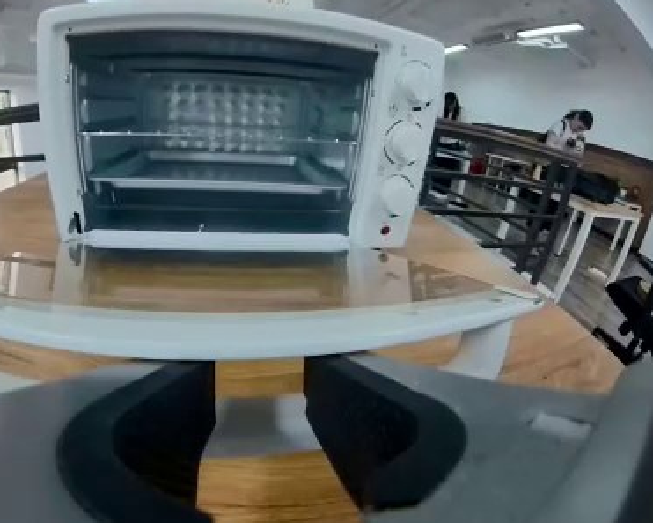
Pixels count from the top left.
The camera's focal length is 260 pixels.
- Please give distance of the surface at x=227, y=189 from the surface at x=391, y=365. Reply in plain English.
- roughly 9.5 inches
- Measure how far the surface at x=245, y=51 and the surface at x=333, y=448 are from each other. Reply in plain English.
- Somewhere around 13.0 inches.
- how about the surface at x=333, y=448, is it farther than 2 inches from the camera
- Yes.
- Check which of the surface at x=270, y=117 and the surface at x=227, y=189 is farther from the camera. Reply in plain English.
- Probably the surface at x=270, y=117.
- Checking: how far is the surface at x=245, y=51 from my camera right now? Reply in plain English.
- The camera is 8.7 inches from the surface at x=245, y=51.
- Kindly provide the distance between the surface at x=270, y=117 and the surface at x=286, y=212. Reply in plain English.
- approx 8.9 inches
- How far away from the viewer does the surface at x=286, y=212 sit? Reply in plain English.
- The depth is 12.2 inches.
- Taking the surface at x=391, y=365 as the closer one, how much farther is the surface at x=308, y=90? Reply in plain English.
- I'd say 12.6 inches.
